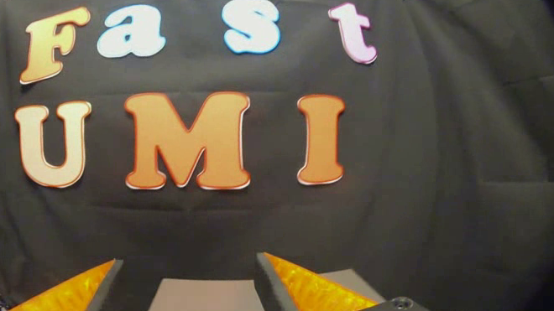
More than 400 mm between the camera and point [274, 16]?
yes

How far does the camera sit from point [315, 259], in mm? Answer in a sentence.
Point [315, 259] lies at roughly 878 mm from the camera.

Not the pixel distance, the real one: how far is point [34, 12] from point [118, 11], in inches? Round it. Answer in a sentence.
Measured point to point, point [34, 12] and point [118, 11] are 16 in apart.

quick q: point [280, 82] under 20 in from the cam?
no

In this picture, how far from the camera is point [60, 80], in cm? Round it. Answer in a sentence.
Measured from the camera, point [60, 80] is 64 cm away.

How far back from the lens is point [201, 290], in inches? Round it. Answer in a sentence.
Seen from the camera, point [201, 290] lies at a depth of 18 in.

